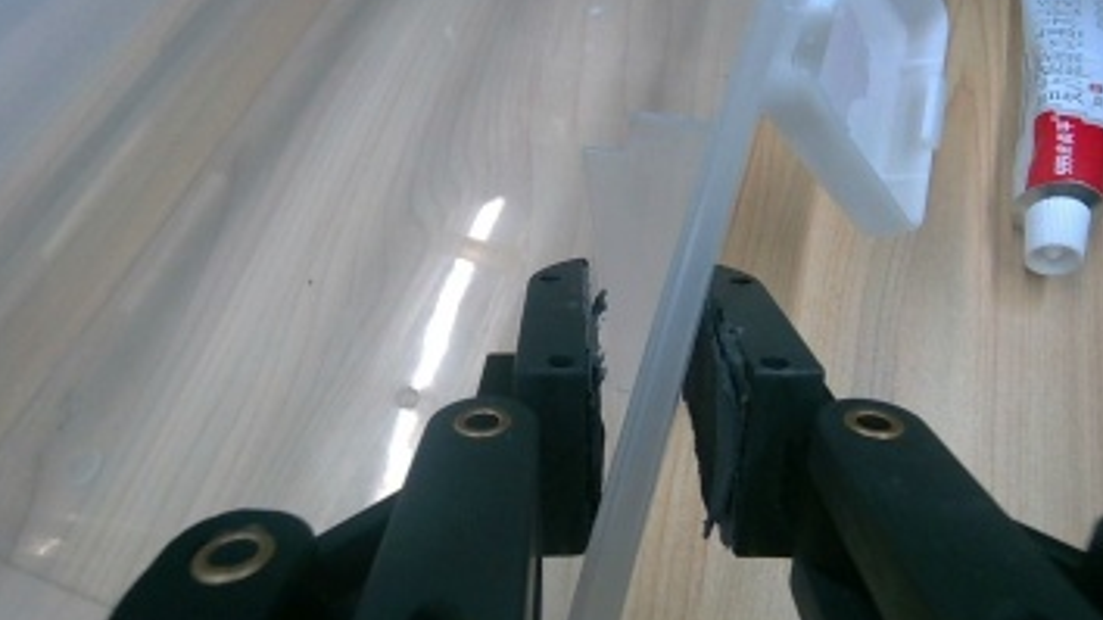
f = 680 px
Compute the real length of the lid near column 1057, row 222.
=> 0.020m.
